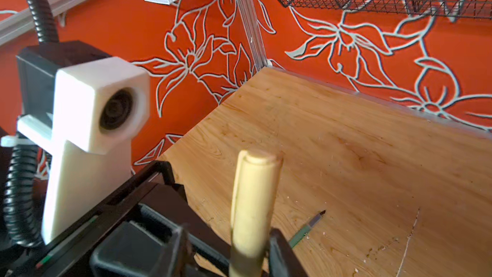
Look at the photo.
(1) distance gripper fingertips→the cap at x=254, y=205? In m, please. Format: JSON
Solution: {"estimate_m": 0.026}
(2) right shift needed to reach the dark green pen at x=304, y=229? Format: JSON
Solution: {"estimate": true}
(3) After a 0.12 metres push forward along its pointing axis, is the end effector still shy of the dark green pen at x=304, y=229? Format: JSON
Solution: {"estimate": true}
